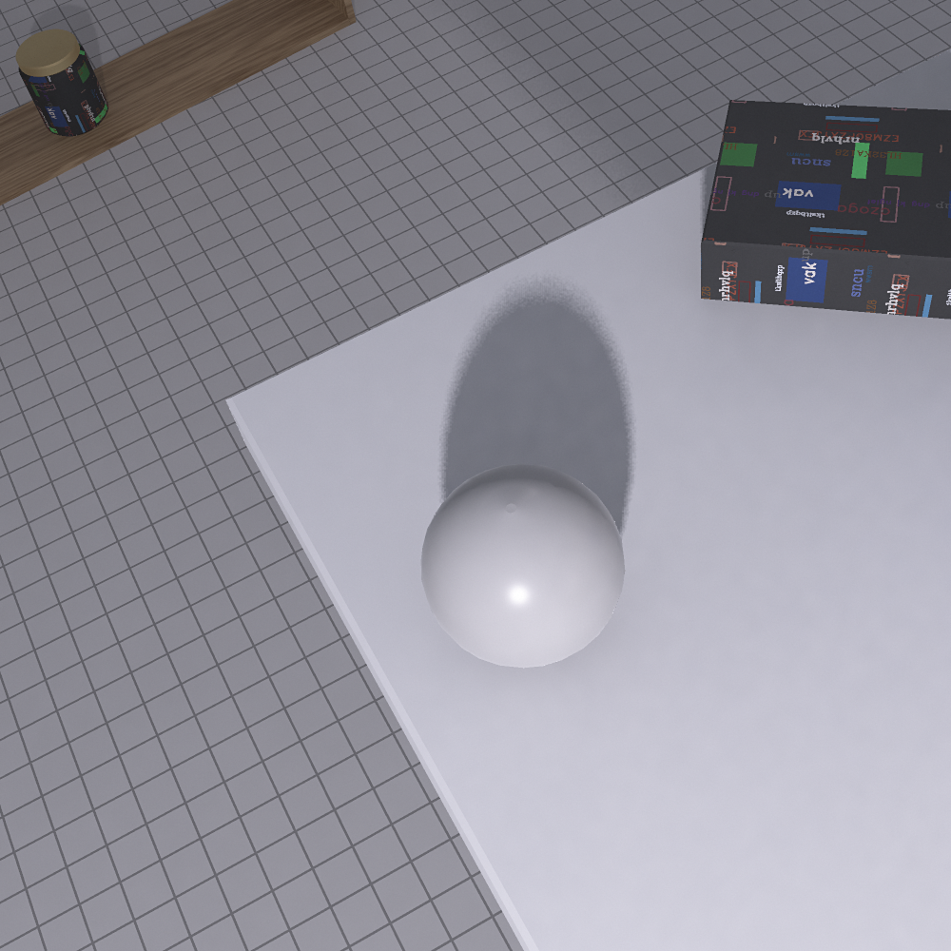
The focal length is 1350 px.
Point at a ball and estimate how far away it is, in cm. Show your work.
Position in the image: (522, 565)
Endpoints: (523, 463), (523, 667)
Size in the image = 667 - 463 = 204 px
Actual size: about 5.5 cm
Depth = focal length * actual size / size in the image = 1350 * 5.5 / 204 = 36.4 cm
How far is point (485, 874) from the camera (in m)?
0.37
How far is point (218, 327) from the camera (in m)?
1.55
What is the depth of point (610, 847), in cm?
35.6
